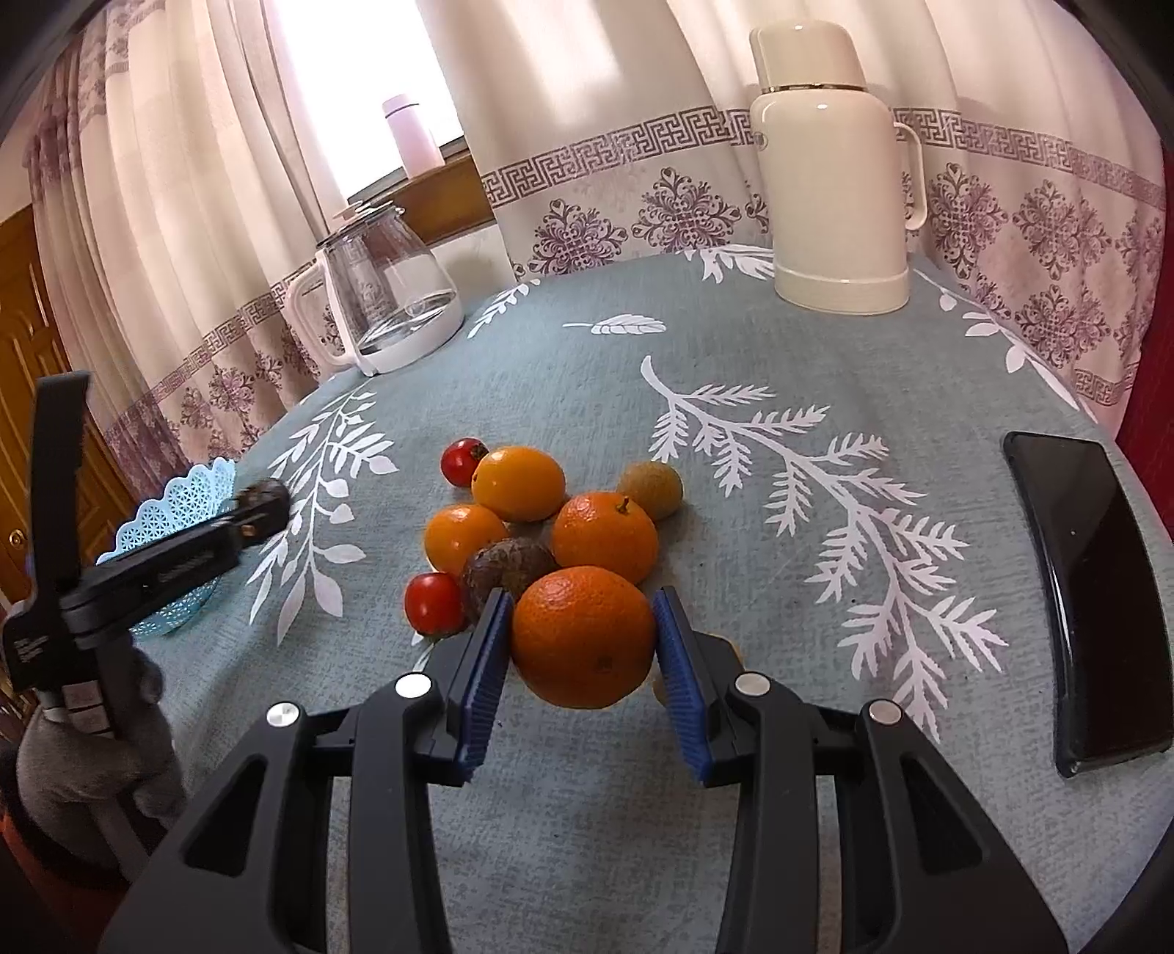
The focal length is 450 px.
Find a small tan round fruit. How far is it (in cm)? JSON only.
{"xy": [650, 481], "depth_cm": 18.6}
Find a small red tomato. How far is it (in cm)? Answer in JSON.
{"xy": [462, 455], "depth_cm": 25.1}
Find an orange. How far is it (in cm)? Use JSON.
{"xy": [585, 630], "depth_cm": 10.1}
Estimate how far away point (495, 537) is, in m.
0.187
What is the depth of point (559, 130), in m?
0.462
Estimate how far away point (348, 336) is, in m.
0.468
